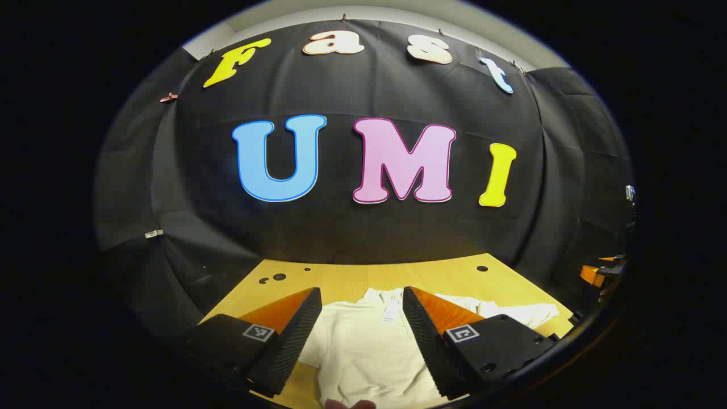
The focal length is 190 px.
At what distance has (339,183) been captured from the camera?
22.94 inches

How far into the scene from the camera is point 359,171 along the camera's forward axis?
57.1 cm

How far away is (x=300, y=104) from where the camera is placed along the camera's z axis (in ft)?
1.568

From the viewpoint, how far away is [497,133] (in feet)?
1.656

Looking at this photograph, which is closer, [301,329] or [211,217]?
[301,329]

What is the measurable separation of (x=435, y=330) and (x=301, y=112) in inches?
25.34

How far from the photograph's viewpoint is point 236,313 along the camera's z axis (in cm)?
37.2

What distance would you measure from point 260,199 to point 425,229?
24.31 inches

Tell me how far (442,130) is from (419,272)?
0.609 meters

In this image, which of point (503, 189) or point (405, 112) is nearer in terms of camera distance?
point (405, 112)

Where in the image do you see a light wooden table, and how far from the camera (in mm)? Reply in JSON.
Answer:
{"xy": [454, 272], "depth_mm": 627}

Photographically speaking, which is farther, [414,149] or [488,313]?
[414,149]

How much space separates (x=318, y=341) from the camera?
0.316m

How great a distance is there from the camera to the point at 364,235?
2.178 ft

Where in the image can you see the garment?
(369,352)

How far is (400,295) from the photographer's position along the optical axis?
1.708 ft

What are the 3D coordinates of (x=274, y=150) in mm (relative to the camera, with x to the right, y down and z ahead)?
(-287, -219, 520)

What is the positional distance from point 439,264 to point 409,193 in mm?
392

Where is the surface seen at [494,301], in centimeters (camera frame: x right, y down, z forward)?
(43.6, 34.6, 40.1)

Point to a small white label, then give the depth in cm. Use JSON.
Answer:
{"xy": [391, 313], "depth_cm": 43.9}
